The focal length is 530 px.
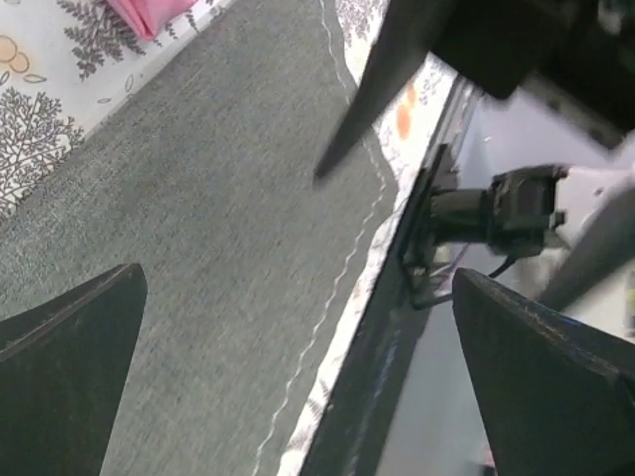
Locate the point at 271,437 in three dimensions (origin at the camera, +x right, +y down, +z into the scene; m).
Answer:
(-0.031, 0.130, 0.350)

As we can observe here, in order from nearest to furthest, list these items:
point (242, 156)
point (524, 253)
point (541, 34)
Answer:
point (541, 34) → point (242, 156) → point (524, 253)

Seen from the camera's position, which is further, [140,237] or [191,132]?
[191,132]

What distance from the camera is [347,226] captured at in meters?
0.44

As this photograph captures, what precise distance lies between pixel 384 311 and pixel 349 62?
0.23m

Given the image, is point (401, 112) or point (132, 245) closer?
point (132, 245)

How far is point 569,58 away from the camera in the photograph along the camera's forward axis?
199 mm

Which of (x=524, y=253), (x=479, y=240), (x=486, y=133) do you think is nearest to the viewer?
(x=524, y=253)

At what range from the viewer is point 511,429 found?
0.362 ft

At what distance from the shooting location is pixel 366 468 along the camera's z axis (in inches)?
18.97

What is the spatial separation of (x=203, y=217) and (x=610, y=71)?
0.669 ft

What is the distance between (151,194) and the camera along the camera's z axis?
259 millimetres

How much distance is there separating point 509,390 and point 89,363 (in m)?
0.09

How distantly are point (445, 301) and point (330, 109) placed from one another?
309 millimetres

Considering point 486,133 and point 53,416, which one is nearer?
point 53,416

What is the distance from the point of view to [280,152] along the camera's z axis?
0.35 meters

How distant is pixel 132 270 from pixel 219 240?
0.16 meters

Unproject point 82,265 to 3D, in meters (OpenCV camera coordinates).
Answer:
(-0.103, 0.012, 0.228)

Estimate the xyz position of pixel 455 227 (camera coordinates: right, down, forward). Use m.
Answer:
(0.150, -0.011, 0.581)

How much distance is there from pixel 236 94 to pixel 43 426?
25.1cm

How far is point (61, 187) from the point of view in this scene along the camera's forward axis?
0.716 ft

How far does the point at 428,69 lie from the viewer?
604 mm

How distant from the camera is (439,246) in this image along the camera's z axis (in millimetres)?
622
